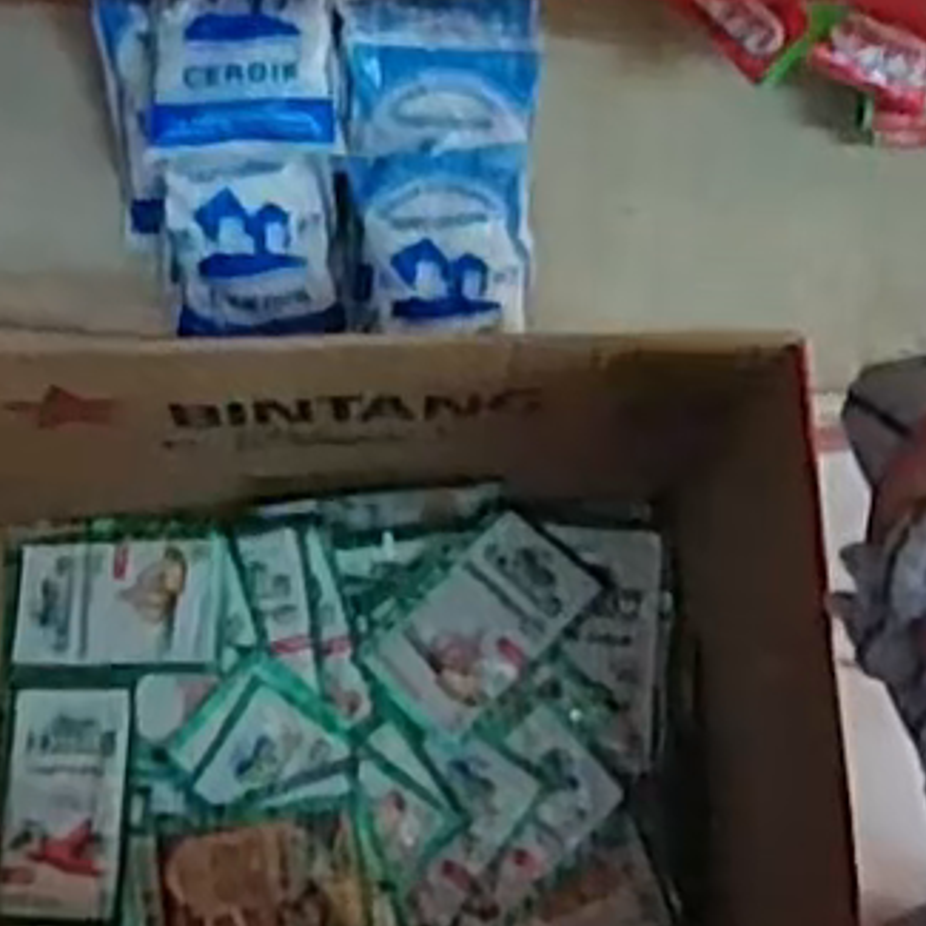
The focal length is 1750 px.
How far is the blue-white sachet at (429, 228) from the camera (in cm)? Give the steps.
Edge pixels: (439, 147), (439, 332)
Real size ≈ 7.8 cm
Size in the image = 332 - 147 = 185 px
Distance = focal length × real size / size in the image = 1750 × 7.8 / 185 = 73.8 cm
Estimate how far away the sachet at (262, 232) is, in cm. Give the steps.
Edge pixels: (249, 148), (249, 338)
Real size ≈ 8.0 cm
Size in the image = 338 - 148 = 190 px
Distance = focal length × real size / size in the image = 1750 × 8.0 / 190 = 73.7 cm
